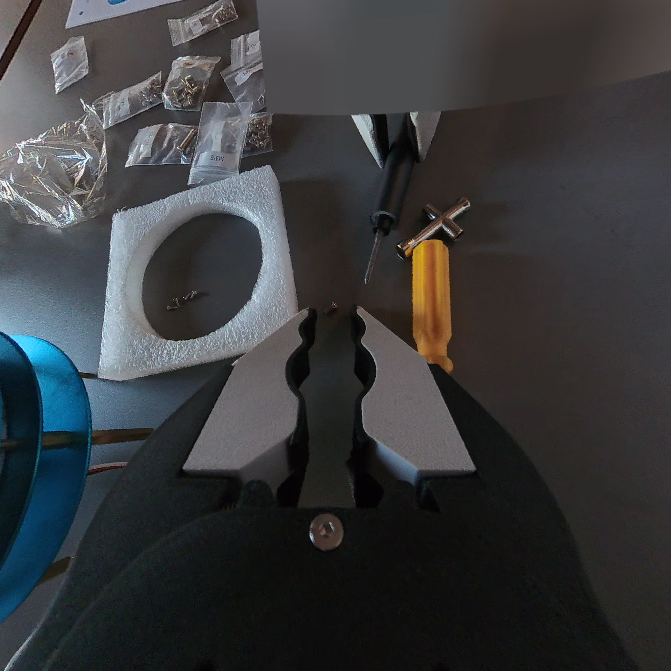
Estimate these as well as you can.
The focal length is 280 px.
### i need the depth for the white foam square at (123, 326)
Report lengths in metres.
Roughly 0.166 m.

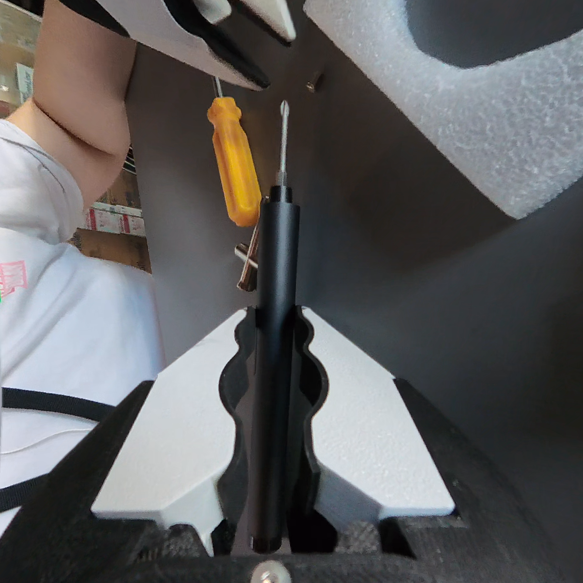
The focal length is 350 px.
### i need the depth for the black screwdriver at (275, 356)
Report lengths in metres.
Roughly 0.140 m.

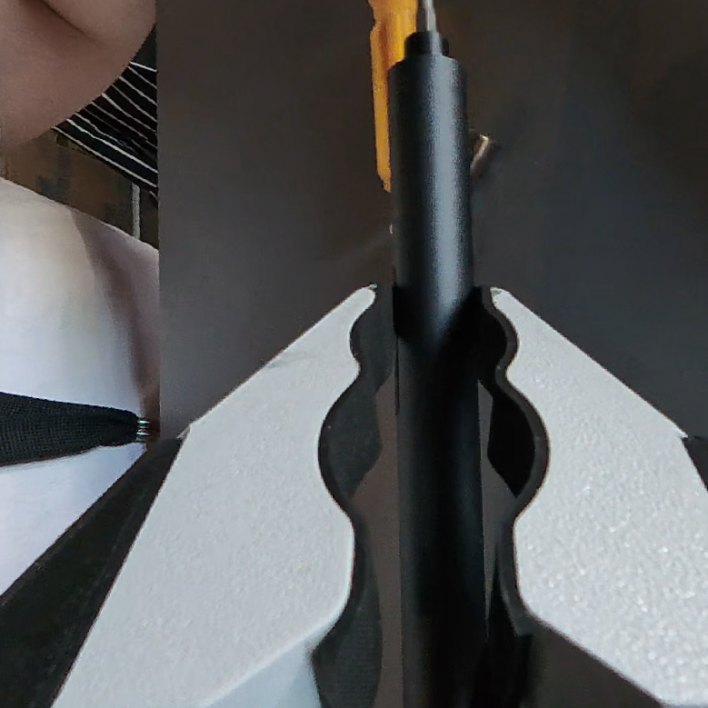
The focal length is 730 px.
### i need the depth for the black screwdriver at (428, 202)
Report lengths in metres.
Roughly 0.141 m.

